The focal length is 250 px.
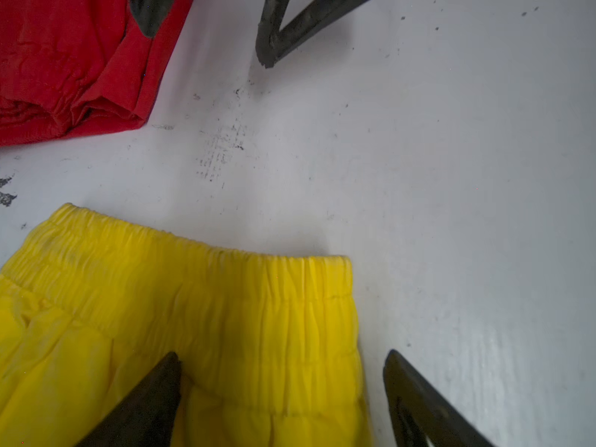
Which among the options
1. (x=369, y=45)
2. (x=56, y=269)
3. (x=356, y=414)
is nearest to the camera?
(x=356, y=414)

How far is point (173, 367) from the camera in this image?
0.288 feet

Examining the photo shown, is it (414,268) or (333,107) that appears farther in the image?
(333,107)

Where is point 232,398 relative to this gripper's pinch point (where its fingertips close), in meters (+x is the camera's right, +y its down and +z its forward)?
(-0.017, 0.013, 0.000)

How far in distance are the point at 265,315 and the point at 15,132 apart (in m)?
0.266

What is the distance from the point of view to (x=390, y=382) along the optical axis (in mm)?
92

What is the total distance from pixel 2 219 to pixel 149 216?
138mm

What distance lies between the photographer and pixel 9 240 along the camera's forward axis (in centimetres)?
17.6

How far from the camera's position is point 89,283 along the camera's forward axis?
0.404ft

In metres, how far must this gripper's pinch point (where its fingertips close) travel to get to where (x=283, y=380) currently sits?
0.007

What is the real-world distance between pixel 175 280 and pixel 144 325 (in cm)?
2.4

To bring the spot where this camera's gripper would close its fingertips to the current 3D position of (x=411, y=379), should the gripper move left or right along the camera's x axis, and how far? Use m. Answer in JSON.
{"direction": "right", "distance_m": 0.042}

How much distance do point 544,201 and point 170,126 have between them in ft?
0.761

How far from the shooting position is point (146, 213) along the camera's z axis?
16.4 centimetres

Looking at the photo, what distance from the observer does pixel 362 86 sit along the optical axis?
16.8 centimetres

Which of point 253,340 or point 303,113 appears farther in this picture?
point 303,113

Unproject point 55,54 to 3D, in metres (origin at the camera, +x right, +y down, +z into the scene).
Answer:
(-0.186, -0.121, 0.176)

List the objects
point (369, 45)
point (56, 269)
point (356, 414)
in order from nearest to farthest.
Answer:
point (356, 414)
point (56, 269)
point (369, 45)

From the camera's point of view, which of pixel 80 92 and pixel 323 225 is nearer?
pixel 323 225

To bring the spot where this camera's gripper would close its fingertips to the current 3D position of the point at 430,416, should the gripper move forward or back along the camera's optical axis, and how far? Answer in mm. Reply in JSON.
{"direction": "back", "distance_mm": 26}

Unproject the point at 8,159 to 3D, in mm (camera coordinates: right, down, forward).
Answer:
(-261, -54, 206)

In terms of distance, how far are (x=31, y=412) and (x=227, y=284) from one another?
99 millimetres

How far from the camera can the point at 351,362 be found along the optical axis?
10.3 centimetres

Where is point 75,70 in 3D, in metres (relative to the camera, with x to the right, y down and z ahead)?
(-0.176, -0.113, 0.183)

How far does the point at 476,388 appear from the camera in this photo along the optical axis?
4.36 inches

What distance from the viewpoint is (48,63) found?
0.570 ft

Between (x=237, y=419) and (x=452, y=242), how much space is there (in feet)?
0.393
